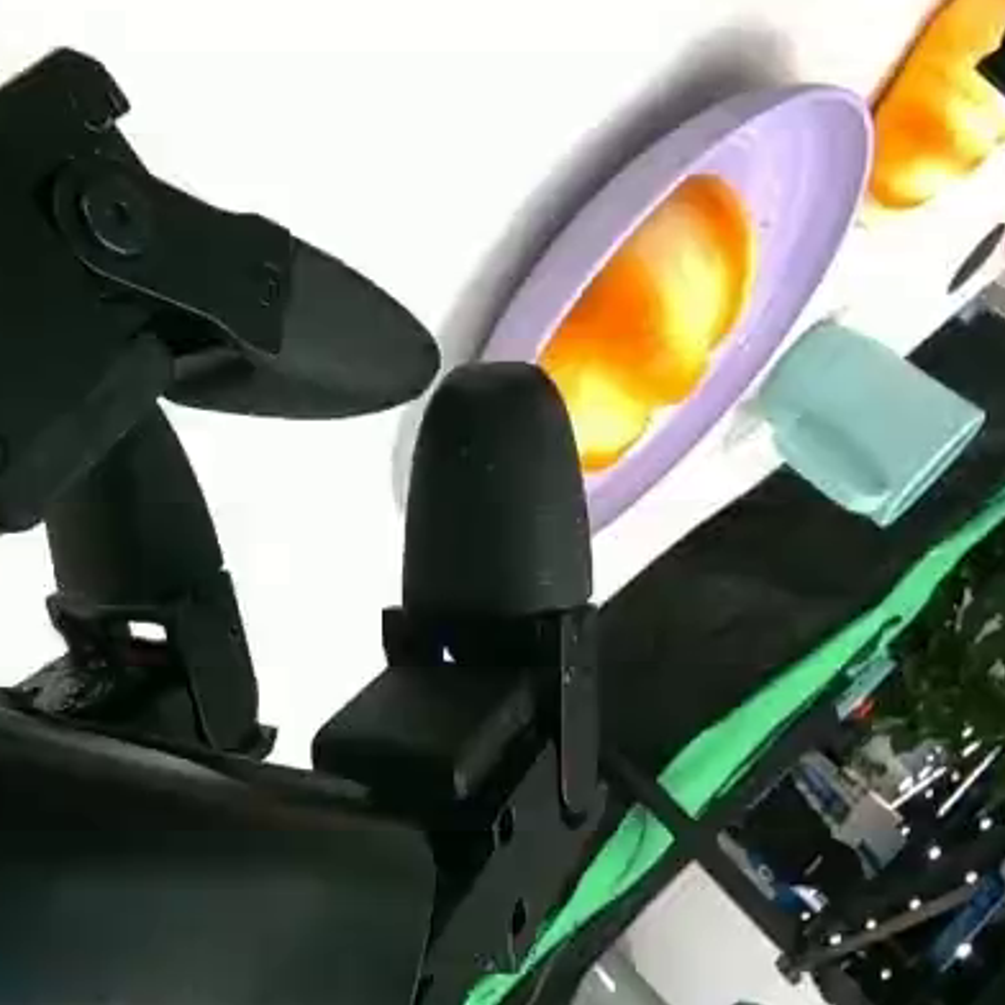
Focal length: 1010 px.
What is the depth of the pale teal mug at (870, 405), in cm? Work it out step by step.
Actual span ≈ 8.2 cm
Edges: (812, 485), (905, 359)
Span in pixels = √((905 − 812)² + (485 − 359)²) = 157 px
Distance from the camera = focal length × actual span ÷ span in pixels = 1010 × 8.2 ÷ 157 = 52.8 cm
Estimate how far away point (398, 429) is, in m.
0.30
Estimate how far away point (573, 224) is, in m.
0.27
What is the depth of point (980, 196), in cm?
59.1
